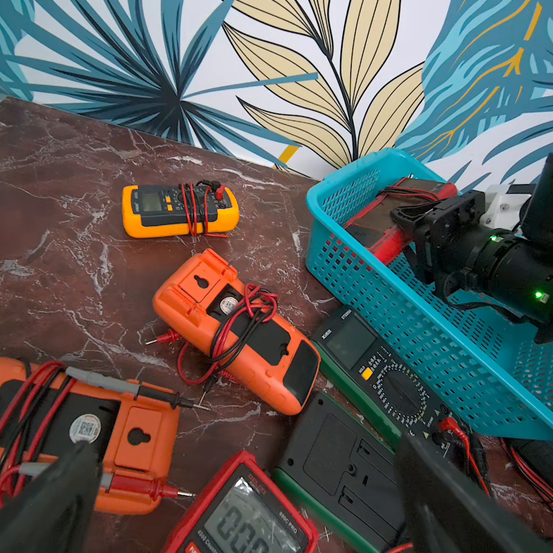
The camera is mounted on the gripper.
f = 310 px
how far ahead of the gripper tips is the display seen at [243, 527] along its axis
Roughly is fine. 54 mm
closest to fingertips? the basket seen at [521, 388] / the orange multimeter seen at [274, 365] the orange multimeter
what sideways move puts the gripper in line with the display seen at [243, 527]? Roughly is fine. left: 3 mm
